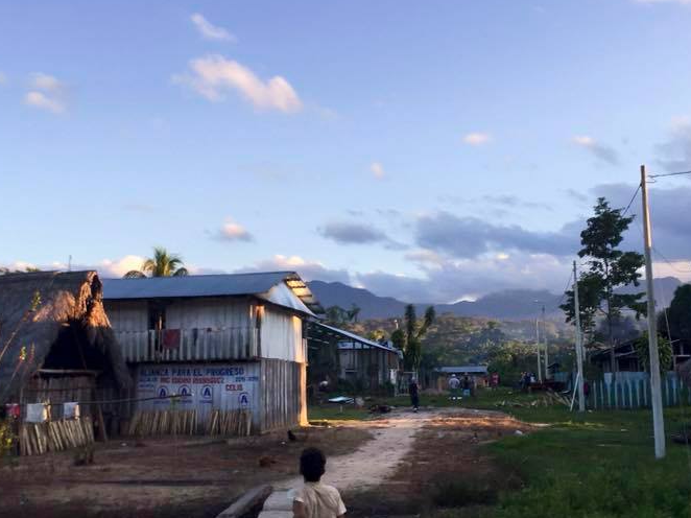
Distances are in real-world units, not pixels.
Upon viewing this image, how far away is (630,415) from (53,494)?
26.8 m

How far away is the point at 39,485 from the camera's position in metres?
15.0

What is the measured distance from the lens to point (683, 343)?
45.7 m

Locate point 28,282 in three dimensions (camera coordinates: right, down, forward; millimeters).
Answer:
(-9300, 694, 23699)

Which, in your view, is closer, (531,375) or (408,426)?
(408,426)

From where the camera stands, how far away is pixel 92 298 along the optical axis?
2422 centimetres

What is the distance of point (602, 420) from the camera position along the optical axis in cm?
3189

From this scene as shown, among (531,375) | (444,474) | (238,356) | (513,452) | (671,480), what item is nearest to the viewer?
(671,480)

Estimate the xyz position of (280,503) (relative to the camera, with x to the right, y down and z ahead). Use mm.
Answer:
(-926, 3474, 11477)

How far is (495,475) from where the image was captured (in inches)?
599

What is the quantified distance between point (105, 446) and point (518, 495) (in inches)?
581

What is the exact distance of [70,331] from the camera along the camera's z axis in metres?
24.7

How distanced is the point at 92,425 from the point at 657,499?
712 inches

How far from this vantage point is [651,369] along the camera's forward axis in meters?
17.4

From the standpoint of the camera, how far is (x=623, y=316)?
164ft

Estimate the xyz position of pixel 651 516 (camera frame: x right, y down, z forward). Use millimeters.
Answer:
(4077, 3431, 10929)

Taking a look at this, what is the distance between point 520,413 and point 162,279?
17616 mm

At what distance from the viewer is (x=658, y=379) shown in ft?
56.1

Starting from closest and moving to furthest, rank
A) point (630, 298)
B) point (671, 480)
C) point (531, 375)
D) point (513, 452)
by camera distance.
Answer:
point (671, 480) → point (513, 452) → point (630, 298) → point (531, 375)

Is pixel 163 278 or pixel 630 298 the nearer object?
pixel 163 278

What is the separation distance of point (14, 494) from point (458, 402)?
37971mm

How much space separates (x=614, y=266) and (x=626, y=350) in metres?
5.79

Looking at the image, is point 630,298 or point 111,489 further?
point 630,298
